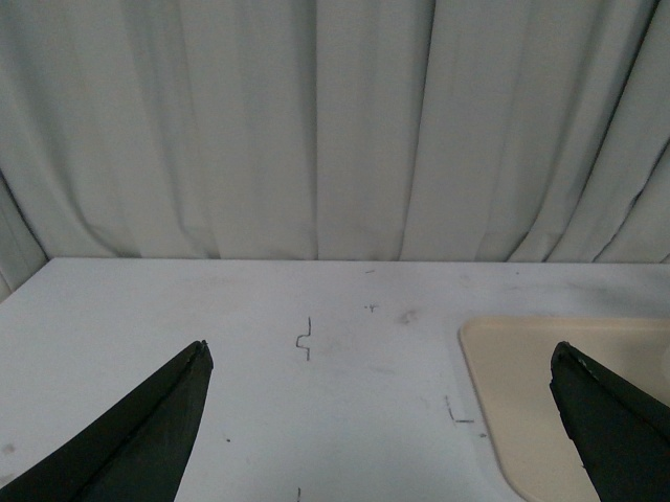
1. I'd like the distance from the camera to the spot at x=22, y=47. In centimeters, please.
45cm
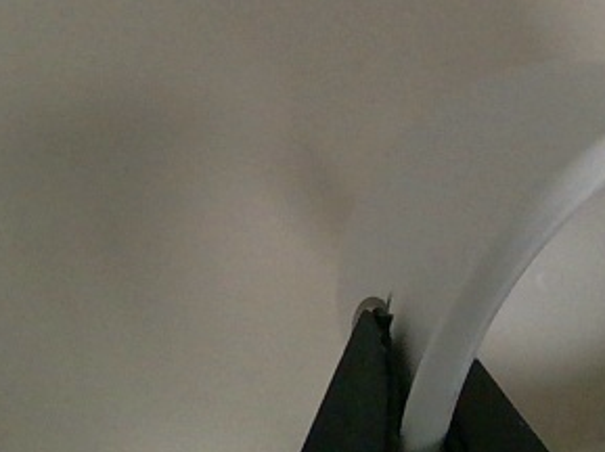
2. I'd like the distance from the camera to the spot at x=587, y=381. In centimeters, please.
18cm
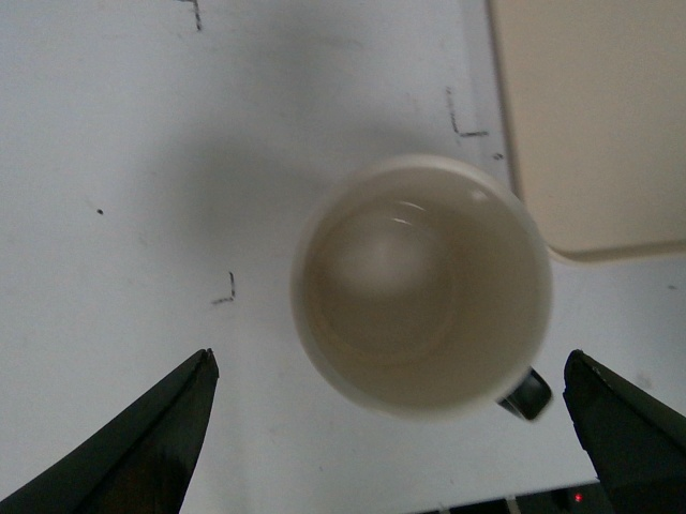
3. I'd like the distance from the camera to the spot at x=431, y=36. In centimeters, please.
25cm
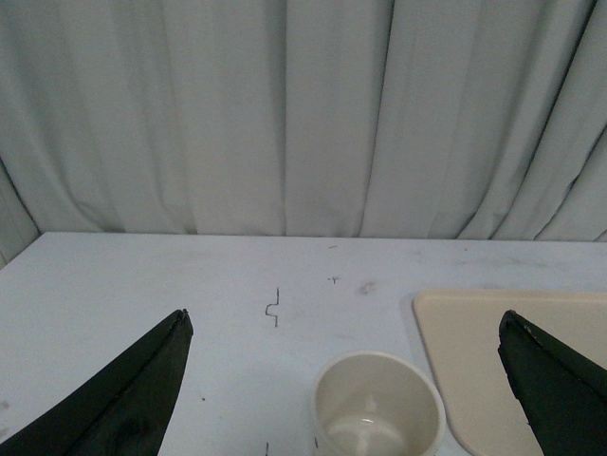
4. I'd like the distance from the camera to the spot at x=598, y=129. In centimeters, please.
49cm
